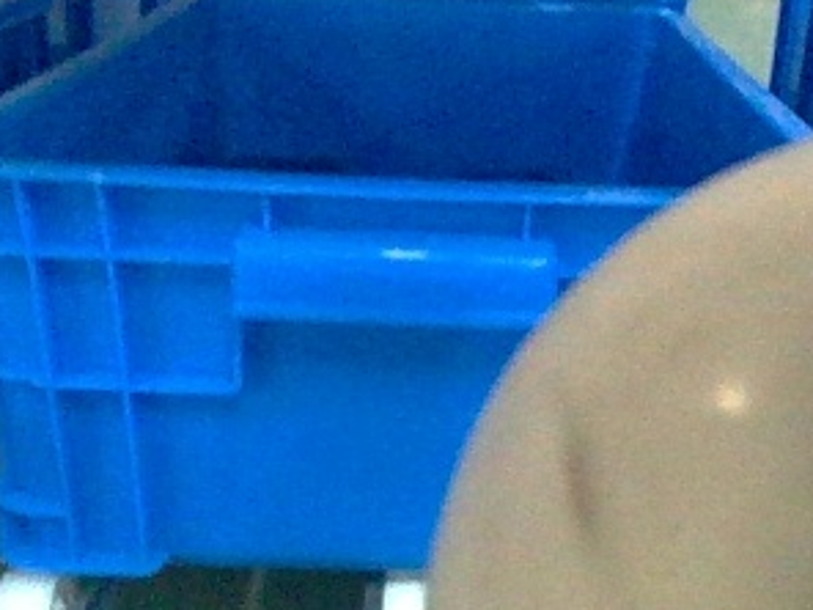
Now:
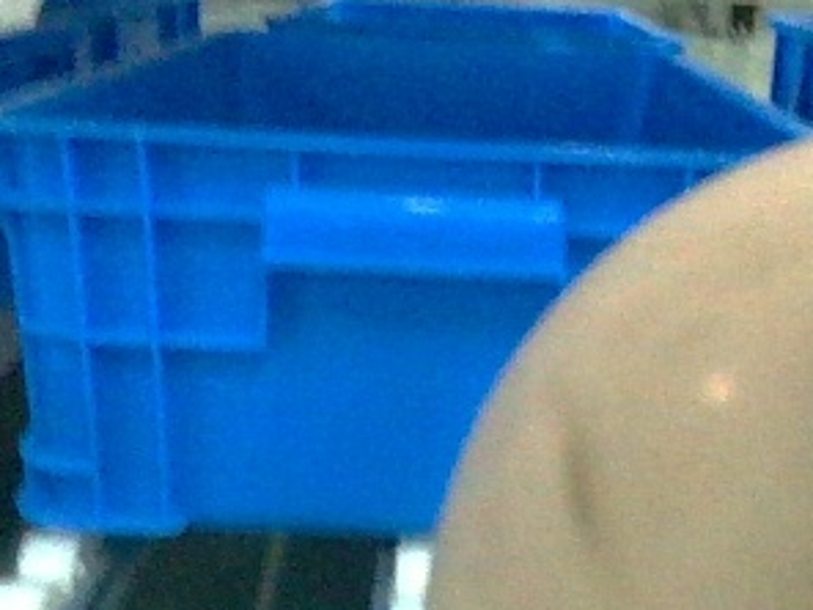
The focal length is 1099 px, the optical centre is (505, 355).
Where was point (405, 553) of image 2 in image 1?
[391, 591]
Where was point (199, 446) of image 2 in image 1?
[175, 485]
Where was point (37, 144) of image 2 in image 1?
out of view
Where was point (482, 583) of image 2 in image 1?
on the gripper
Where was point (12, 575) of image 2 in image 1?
out of view
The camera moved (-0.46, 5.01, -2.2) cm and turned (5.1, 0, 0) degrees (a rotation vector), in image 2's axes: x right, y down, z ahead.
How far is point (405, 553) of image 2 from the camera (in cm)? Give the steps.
Same point in image 1: (391, 591)
Lens distortion: small
Without the rotation = (391, 591) rotated by (-5.1, 0, 0) degrees = (388, 696)
Shift in y = 696 − 553 = 143 px
Pixels from centre = 696 − 355 = 341 px
Depth = (focal length × move down − pixels from centre × move ahead) ÷ shift = (1099 × 5.01 − 341 × (-2.2)) ÷ 143 = (5505.99 − (-750.2)) ÷ 143 = 6256.19 ÷ 143 = 43.7 cm
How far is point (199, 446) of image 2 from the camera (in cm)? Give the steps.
Same point in image 1: (175, 485)
Lens distortion: small
Without the rotation = (175, 485) rotated by (-5.1, 0, 0) degrees = (170, 586)
Shift in y = 586 − 446 = 140 px
Pixels from centre = 586 − 355 = 231 px
Depth = (focal length × move down − pixels from centre × move ahead) ÷ shift = (1099 × 5.01 − 231 × (-2.2)) ÷ 140 = (5505.99 − (-508.2)) ÷ 140 = 6014.19 ÷ 140 = 43.0 cm
